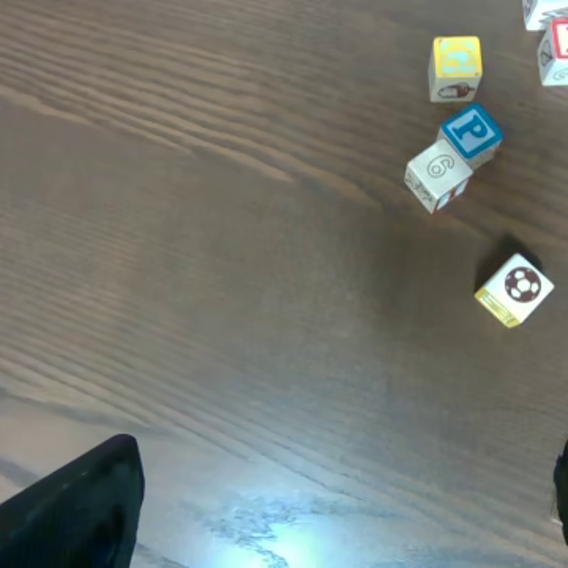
breadth of the blue-lettered cube at (x=472, y=133): 3.4 cm
the yellow-topped cube at (x=455, y=68) observed depth: 33.4 cm
width across the yellow-topped cube at (x=455, y=68): 3.4 cm
